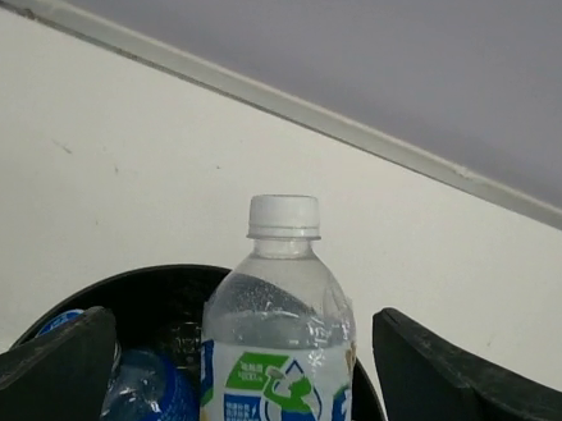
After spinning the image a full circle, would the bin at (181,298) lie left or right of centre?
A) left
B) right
A
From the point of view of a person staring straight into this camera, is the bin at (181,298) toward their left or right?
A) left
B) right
B
